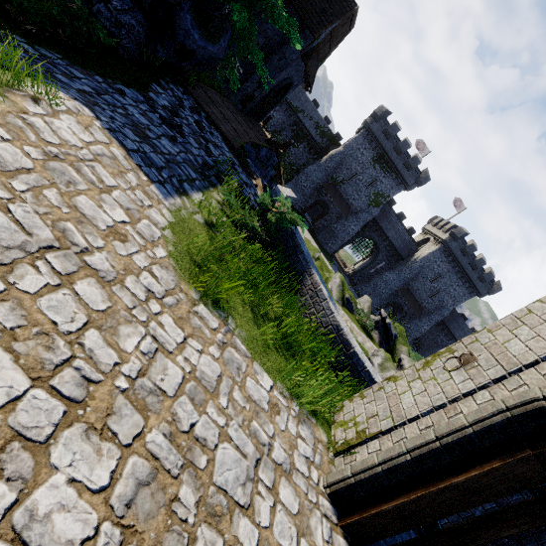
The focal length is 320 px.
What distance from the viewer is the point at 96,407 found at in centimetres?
223

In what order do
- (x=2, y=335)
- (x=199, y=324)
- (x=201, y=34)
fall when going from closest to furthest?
(x=2, y=335) < (x=199, y=324) < (x=201, y=34)

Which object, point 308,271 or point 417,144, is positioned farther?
point 417,144

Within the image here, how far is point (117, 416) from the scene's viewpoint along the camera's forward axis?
231 centimetres

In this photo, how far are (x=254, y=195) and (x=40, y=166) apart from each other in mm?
7422

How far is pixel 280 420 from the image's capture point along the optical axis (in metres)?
3.93

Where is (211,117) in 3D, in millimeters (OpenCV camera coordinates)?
(-2136, -5453, 11286)

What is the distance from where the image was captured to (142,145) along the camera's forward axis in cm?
548

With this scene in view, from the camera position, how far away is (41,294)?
241 centimetres

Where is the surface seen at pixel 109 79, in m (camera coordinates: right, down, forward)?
(-3.58, -4.23, 7.08)

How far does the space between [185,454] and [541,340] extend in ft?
13.5

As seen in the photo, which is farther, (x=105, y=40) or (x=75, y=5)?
(x=105, y=40)

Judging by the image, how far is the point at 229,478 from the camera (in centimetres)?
279

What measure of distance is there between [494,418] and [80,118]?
6.10m

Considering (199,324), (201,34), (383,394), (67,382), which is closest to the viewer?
(67,382)

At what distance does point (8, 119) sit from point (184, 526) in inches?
159

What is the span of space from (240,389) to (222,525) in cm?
135

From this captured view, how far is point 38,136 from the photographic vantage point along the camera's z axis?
343cm

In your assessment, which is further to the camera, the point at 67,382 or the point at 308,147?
the point at 308,147

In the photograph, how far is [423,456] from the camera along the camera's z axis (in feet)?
11.1

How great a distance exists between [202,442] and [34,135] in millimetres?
3536

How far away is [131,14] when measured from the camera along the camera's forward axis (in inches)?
346

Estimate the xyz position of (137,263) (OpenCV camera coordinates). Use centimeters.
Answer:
(-149, -10, 352)
